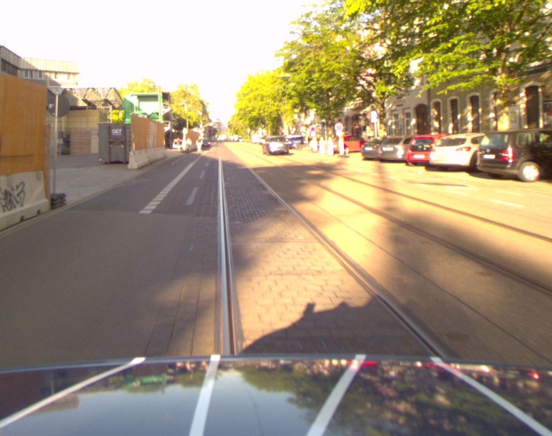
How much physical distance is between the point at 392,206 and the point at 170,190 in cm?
723

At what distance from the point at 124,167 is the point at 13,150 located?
16.8 m

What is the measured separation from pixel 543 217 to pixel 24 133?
1050 cm

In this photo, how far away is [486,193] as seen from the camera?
1254cm

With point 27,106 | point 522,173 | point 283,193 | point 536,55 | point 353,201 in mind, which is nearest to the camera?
point 27,106

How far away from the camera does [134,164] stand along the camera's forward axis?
22959mm

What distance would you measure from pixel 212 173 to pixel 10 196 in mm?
11884

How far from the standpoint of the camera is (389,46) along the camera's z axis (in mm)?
23449

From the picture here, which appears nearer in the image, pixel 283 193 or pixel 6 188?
pixel 6 188

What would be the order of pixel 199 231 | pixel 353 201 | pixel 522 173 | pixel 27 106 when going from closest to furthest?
pixel 199 231 → pixel 27 106 → pixel 353 201 → pixel 522 173

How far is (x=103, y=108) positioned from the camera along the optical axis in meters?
65.8

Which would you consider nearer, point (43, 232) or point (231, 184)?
point (43, 232)

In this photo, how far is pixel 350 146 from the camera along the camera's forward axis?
35.0 meters

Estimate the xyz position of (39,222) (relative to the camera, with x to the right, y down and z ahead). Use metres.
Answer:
(-5.37, 0.15, 9.14)

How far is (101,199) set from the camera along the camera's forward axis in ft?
41.6

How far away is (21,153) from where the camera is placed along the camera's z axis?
837 cm

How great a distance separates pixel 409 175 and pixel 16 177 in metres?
14.4

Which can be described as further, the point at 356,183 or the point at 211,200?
the point at 356,183

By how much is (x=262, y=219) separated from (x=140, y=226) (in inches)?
95.1

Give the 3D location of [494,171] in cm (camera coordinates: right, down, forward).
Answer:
(675, -160, 1468)

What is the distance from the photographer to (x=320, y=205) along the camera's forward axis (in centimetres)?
1029

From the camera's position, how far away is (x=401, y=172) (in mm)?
19272

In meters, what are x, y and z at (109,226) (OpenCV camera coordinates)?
(-3.47, 0.19, 8.52)
